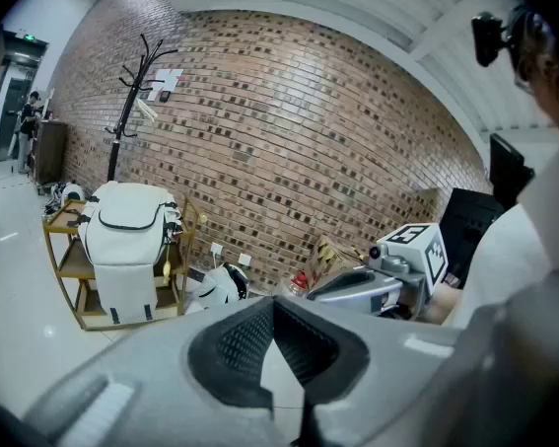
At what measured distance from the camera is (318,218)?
1.062 m

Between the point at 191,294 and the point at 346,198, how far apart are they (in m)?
1.390

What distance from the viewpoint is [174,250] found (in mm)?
750

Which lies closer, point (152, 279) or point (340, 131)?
point (152, 279)

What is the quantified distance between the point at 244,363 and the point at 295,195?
1.000 m

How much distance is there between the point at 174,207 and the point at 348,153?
1.103m

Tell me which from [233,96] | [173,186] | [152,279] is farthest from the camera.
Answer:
[173,186]

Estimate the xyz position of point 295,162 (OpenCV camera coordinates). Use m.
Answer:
(0.107, -0.411, 0.959)

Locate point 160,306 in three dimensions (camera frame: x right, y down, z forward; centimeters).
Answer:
(-69.8, 48.8, 66.0)

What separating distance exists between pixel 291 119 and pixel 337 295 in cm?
107.1

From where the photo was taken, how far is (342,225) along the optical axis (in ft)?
3.531

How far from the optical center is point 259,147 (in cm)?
93.2

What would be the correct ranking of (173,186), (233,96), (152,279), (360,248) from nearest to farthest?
(152,279)
(233,96)
(173,186)
(360,248)

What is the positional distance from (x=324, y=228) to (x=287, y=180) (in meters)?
0.444

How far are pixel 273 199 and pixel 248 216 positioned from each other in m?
0.215

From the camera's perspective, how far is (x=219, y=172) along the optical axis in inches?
38.28

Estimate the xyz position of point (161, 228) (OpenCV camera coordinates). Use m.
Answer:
(-0.469, 0.018, 0.496)

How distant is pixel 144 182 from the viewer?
0.972 m

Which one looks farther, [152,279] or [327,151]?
[327,151]

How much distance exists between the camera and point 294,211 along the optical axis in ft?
3.438

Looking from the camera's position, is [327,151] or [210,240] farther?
[210,240]

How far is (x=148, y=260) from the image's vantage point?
44.6 cm

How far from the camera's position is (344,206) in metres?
1.040
